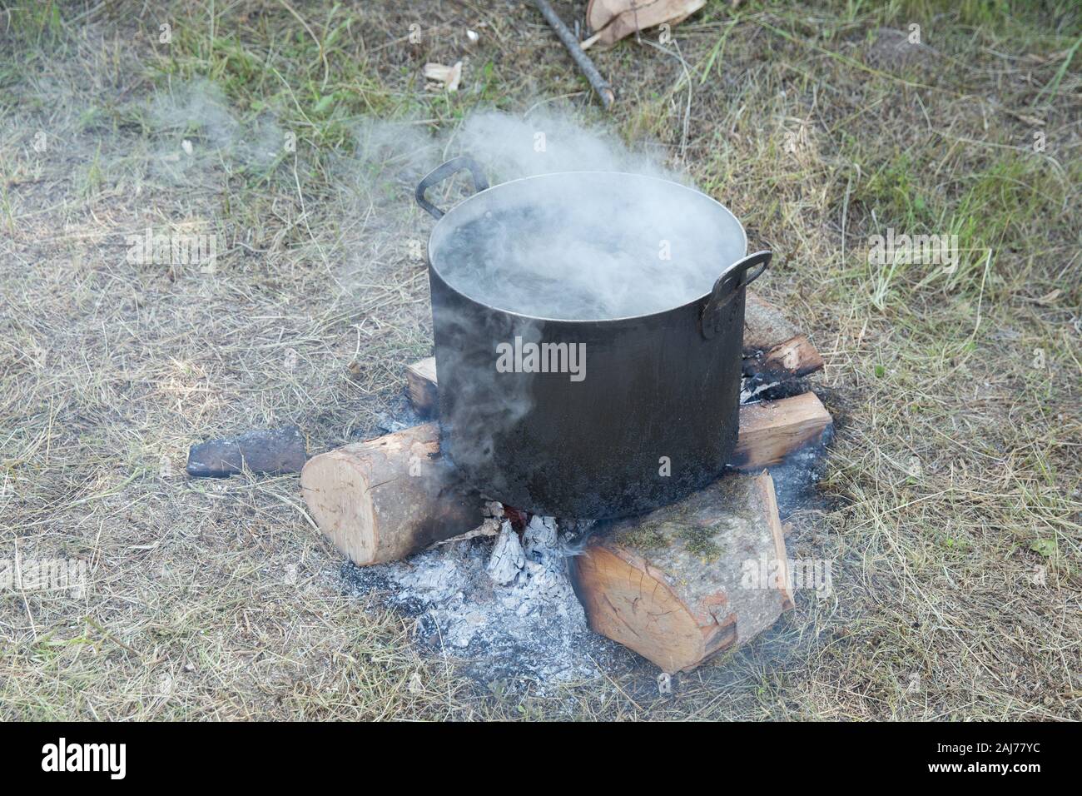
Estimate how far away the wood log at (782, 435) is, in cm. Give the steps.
Edges: (737, 440), (832, 420)
Real size: about 33.4 cm
Size in the image = sqrt((832 - 737)^2 + (440 - 420)^2) = 97 px
Focal length: about 950 px
Distance = focal length * real size / size in the image = 950 * 33.4 / 97 = 327.1 cm
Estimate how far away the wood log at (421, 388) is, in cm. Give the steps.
Edges: (421, 359), (429, 419)
Real size: about 21.7 cm
Size in the image = sqrt((429 - 421)^2 + (419 - 359)^2) = 61 px
Distance = focal length * real size / size in the image = 950 * 21.7 / 61 = 338.0 cm
